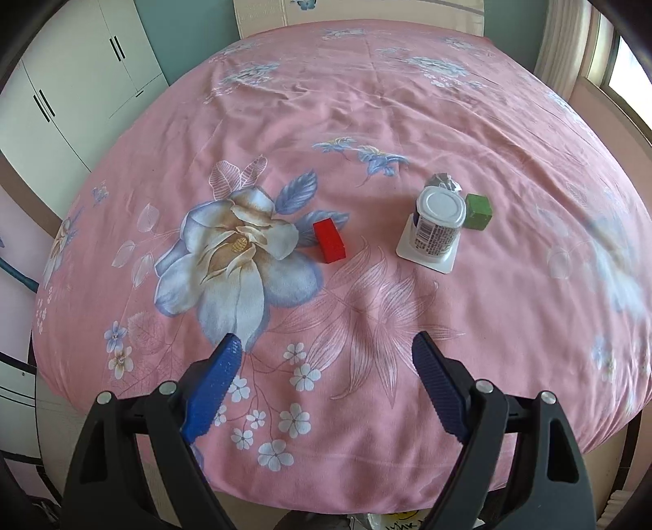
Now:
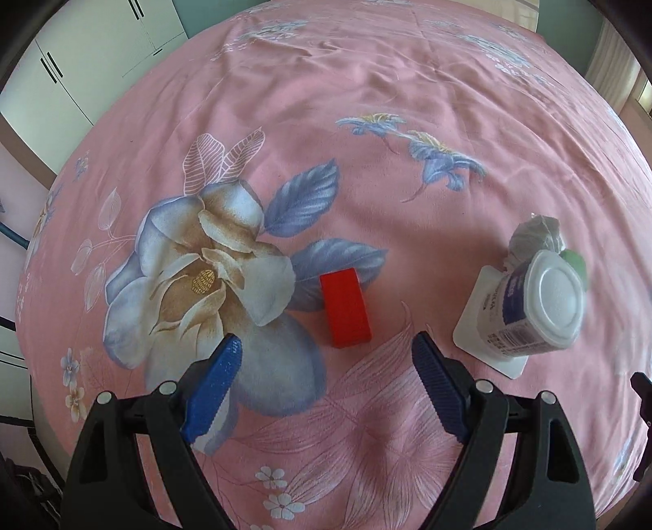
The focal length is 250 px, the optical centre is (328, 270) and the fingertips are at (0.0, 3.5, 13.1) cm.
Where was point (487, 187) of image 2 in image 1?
[411, 171]
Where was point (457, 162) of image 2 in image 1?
[390, 159]
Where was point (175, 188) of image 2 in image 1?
[206, 196]
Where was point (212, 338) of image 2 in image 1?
[250, 273]
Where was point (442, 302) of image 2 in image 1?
[386, 234]
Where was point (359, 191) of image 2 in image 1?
[330, 184]
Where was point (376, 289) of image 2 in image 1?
[346, 231]
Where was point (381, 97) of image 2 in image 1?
[340, 126]
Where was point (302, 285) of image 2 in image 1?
[303, 235]
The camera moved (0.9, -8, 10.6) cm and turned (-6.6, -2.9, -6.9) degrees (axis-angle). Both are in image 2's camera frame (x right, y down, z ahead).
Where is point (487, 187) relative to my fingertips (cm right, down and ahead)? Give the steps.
Match in image 1: (411, 171)
Lens distortion: too large to triangulate
Depth ≈ 17.1 cm
Right of the camera ≈ 13.3 cm
Down from the camera ≈ -7.0 cm
From the fingertips = (right, down, depth) - fingertips = (13.3, -7.0, 17.1) - (0.0, 3.5, 13.1) = (13.3, -10.5, 4.0) cm
Would the fingertips close on that exact spot? no
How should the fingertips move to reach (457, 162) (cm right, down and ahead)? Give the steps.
Match in image 1: (390, 159)
Lens distortion: too large to triangulate
Depth ≈ 17.8 cm
Right of the camera ≈ 10.9 cm
Down from the camera ≈ -9.3 cm
From the fingertips = (right, down, depth) - fingertips = (10.9, -9.3, 17.8) - (0.0, 3.5, 13.1) = (10.9, -12.8, 4.7) cm
Would the fingertips close on that exact spot? no
